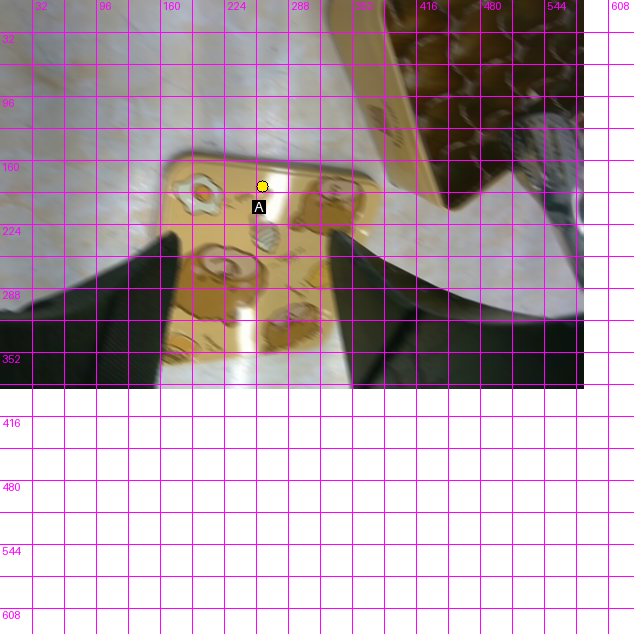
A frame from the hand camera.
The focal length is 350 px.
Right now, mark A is 11 centimeters from the gripper tips.
